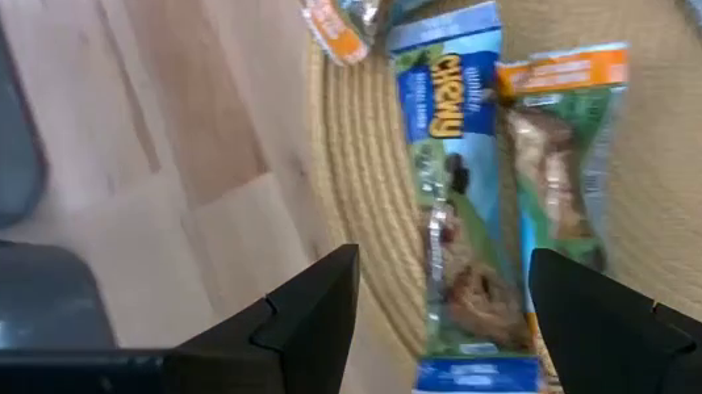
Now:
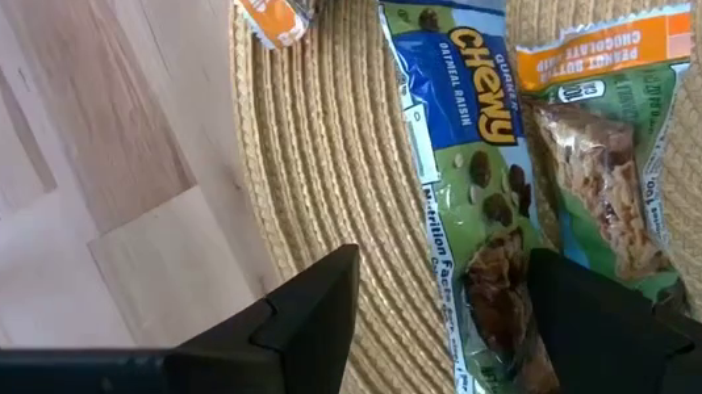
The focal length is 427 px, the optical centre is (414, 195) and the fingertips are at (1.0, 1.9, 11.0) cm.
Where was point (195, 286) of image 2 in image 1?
[261, 255]
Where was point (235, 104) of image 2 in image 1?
[306, 108]
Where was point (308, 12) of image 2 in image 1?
[369, 40]
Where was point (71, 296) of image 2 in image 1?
[164, 260]
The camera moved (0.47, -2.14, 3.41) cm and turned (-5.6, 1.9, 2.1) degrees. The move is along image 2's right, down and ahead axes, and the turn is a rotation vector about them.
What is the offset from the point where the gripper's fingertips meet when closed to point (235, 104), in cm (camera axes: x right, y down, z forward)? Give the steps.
Same point in image 1: (306, 108)
Lens distortion: small
With the camera's turn undone = (306, 108) rotated by (5.6, -1.9, -2.1) degrees = (284, 67)
Parallax in x = 284 - 235 = 49 px
Pixels from centre = 284 - 414 = -130 px
Depth = (focal length × move right - pixels from centre × move ahead) / parallax = (427 × 0.47 - (-130) × 3.41) / 49 = (200.69 - (-443.3)) / 49 = 643.99 / 49 = 13.1 cm
Right of the camera = (x - centre x) × depth / focal length = (235 - 414) × 13.1 / 427 = -5.5 cm
Down from the camera = (y - centre y) × depth / focal length = (104 - 195) × 13.1 / 427 = -2.8 cm
From the fingertips = (right, down, depth) - fingertips = (-5.5, -2.8, 13.1) - (1.0, 1.9, 11.0) = (-6.5, -4.7, 2.1) cm
Between the fingers? no
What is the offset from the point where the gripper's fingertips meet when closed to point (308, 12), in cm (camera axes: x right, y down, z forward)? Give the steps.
Same point in image 1: (369, 40)
Lens distortion: small
With the camera's turn undone = (369, 40) rotated by (5.6, -1.9, -2.1) degrees = (346, -8)
Parallax in x = 346 - 308 = 38 px
Pixels from centre = 346 - 414 = -68 px
Depth = (focal length × move right - pixels from centre × move ahead) / parallax = (427 × 0.47 - (-68) × 3.41) / 38 = (200.69 - (-231.88)) / 38 = 432.57 / 38 = 11.4 cm
Right of the camera = (x - centre x) × depth / focal length = (308 - 414) × 11.4 / 427 = -2.8 cm
Down from the camera = (y - centre y) × depth / focal length = (12 - 195) × 11.4 / 427 = -4.9 cm
From the fingertips = (right, down, depth) - fingertips = (-2.8, -4.9, 11.4) - (1.0, 1.9, 11.0) = (-3.8, -6.8, 0.4) cm
Between the fingers? no
